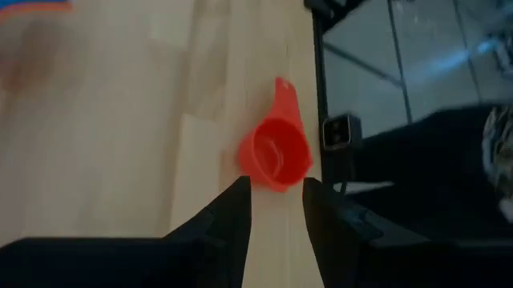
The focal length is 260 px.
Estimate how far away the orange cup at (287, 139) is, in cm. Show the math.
Physical size: about 6.7 cm
Endpoints: (259, 124), (311, 153)
Size in pixels = sqrt((311 - 259)^2 + (153 - 124)^2) = 60 px
Distance = focal length * physical size / size in pixels = 260 * 6.7 / 60 = 29.0 cm
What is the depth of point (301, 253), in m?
0.31
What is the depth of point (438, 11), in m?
3.29
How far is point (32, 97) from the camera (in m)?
0.21
